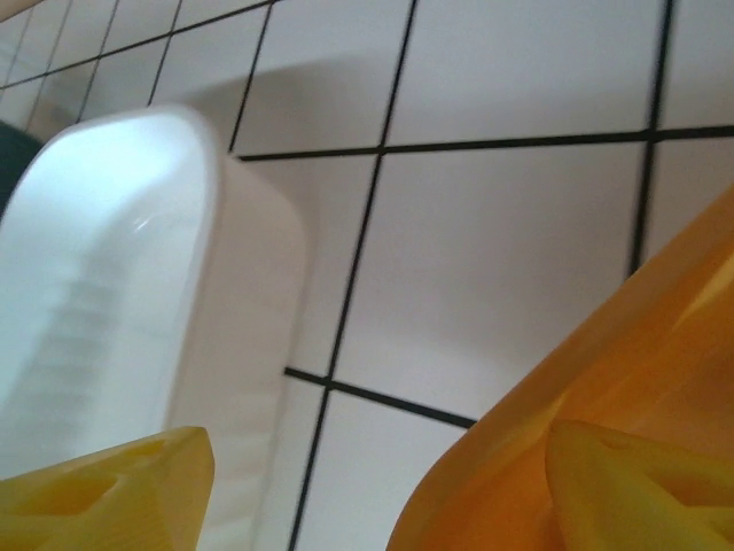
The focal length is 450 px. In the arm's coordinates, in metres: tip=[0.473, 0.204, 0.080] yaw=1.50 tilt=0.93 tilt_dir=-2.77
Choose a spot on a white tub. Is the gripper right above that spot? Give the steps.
White tub: pixel (154, 261)
Going straight down, the gripper lands at: (476, 444)
Error right in the picture ≈ -0.171 m
Error up in the picture ≈ 0.098 m
Picture right, in the arm's axes = (cos(yaw), sin(yaw)) = (cos(1.50), sin(1.50)) = (0.071, 0.997)
Picture up, in the arm's axes = (-sin(yaw), cos(yaw)) = (-0.997, 0.071)
Move = error right × picture right + error up × picture up = -0.171 × (0.071, 0.997) + 0.098 × (-0.997, 0.071) = (-0.110, -0.164) m
Target = tip + move = (0.473, 0.204) + (-0.110, -0.164) = (0.363, 0.040) m
Length of the move = √((-0.110)² + (-0.164)²) = 0.197 m
Lined up (within 0.02 m)? 0.197 ≥ 0.02, so no
